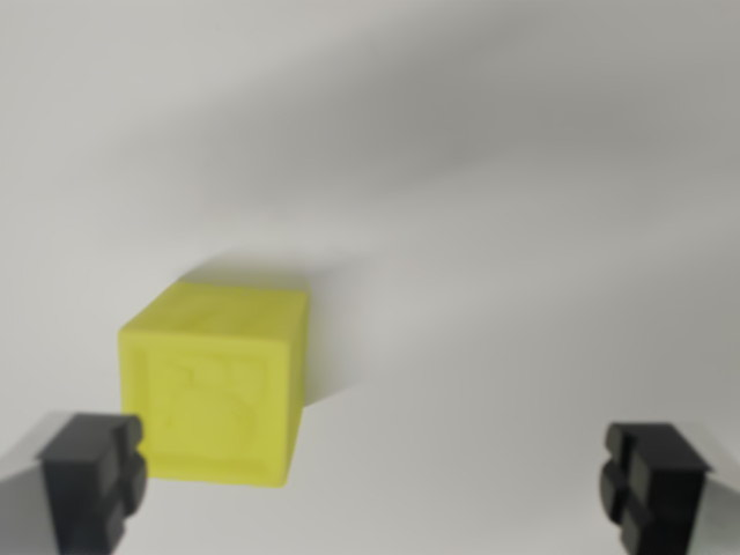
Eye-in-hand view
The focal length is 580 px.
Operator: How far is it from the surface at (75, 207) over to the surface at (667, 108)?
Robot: about 22.3 cm
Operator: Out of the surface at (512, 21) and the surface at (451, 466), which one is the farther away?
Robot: the surface at (451, 466)
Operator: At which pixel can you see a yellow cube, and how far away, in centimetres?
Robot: (220, 387), 19.2 cm
